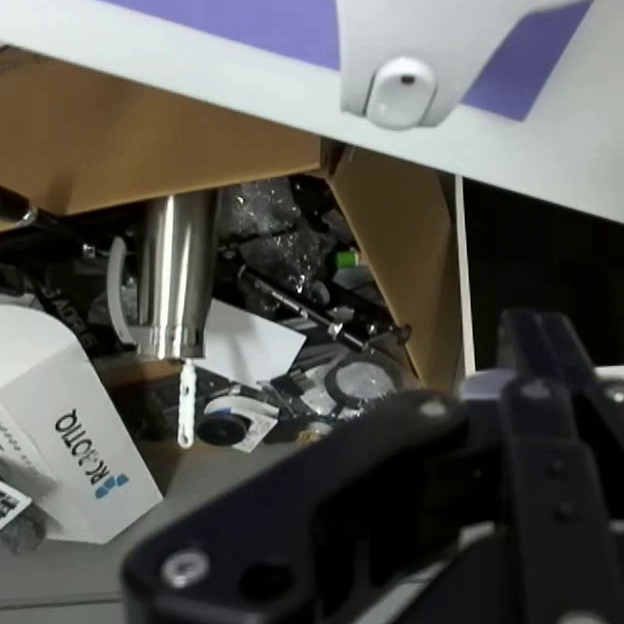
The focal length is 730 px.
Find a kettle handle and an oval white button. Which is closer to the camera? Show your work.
Kettle handle: pixel (426, 27), depth ≈ 17.8 cm
Oval white button: pixel (402, 98), depth ≈ 20.1 cm
Comparison: 17.8 < 20.1
Closer to the camera: kettle handle
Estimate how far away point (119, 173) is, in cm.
80.8
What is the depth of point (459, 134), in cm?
42.1
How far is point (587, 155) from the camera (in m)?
0.432
